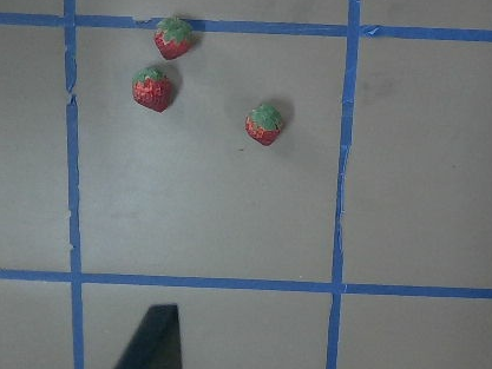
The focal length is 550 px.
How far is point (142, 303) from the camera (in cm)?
51.7
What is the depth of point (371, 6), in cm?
47.0
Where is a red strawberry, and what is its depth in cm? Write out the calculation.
Pixel: (151, 86)
Endpoints: (134, 81), (171, 95)
Apparent span = √((171 − 134)² + (95 − 81)²) = 40 px
Actual span ≈ 3.3 cm
Depth = focal length × actual span / apparent span = 550 × 3.3 / 40 = 45.4 cm
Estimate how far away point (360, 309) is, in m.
0.518
